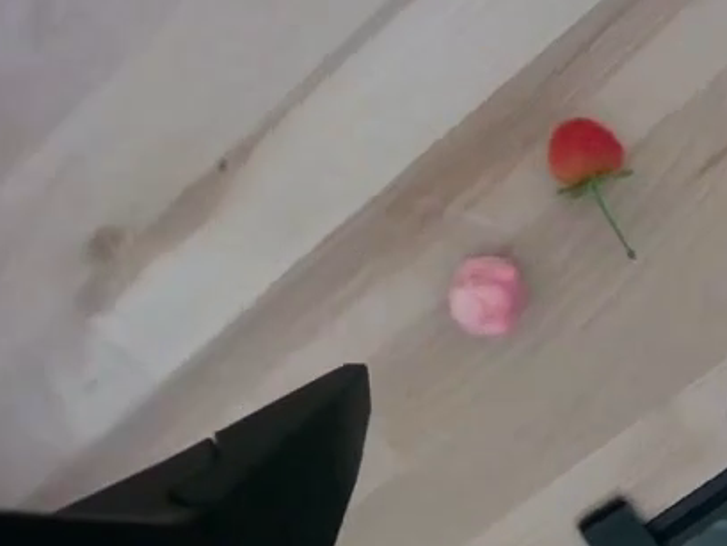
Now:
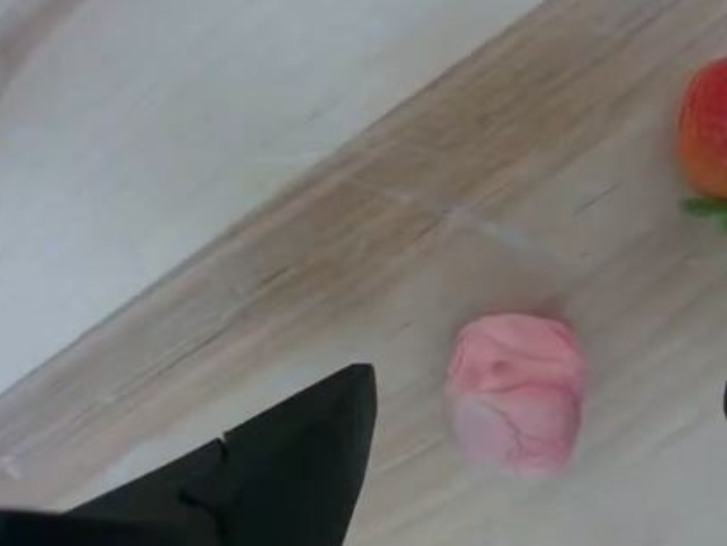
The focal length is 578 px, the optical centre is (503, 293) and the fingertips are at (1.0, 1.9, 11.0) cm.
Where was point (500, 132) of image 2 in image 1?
[468, 166]
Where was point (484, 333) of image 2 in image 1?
[467, 265]
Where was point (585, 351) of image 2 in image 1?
[525, 275]
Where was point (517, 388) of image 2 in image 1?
[482, 284]
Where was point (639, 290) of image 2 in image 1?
[551, 239]
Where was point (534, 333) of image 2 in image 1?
[492, 262]
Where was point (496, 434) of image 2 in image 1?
[474, 308]
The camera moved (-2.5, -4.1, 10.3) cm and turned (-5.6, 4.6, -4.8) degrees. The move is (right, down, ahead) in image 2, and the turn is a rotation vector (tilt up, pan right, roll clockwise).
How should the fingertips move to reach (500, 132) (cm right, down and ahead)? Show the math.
In image 1: (468, 166)
Lens distortion: small
Corrected for the turn = (468, 166) rotated by (5.6, -4.6, 4.8) degrees = (433, 100)
Shift in x = 433 − 500 = -67 px
Pixels from centre = 433 − 503 = -70 px
Depth = (focal length × move right − pixels from centre × move ahead) / shift = (578 × (-2.5) − (-70) × 10.3) / (-67) = (-1445 − (-721)) / (-67) = -724 / (-67) = 10.8 cm
Right of the camera = (x − centre x) × depth / focal length = (500 − 503) × 10.8 / 578 = -0.1 cm
Down from the camera = (y − centre y) × depth / focal length = (132 − 293) × 10.8 / 578 = -3.0 cm
From the fingertips = (right, down, depth) − fingertips = (-0.1, -3.0, 10.8) − (1.0, 1.9, 11.0) = (-1.1, -4.9, -0.2) cm
Between the fingers? no
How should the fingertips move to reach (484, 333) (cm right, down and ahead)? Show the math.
In image 1: (467, 265)
Lens distortion: small
Corrected for the turn = (467, 265) rotated by (5.6, -4.6, 4.8) degrees = (424, 203)
Shift in y = 203 − 333 = -130 px
Pixels from centre = 203 − 293 = -90 px
Depth = (focal length × move down − pixels from centre × move ahead) / shift = (578 × (-4.1) − (-90) × 10.3) / (-130) = (-2369.8 − (-927)) / (-130) = -1442.8 / (-130) = 11.1 cm
Right of the camera = (x − centre x) × depth / focal length = (484 − 503) × 11.1 / 578 = -0.4 cm
Down from the camera = (y − centre y) × depth / focal length = (333 − 293) × 11.1 / 578 = 0.8 cm
From the fingertips = (right, down, depth) − fingertips = (-0.4, 0.8, 11.1) − (1.0, 1.9, 11.0) = (-1.4, -1.1, 0.1) cm
Between the fingers? maybe
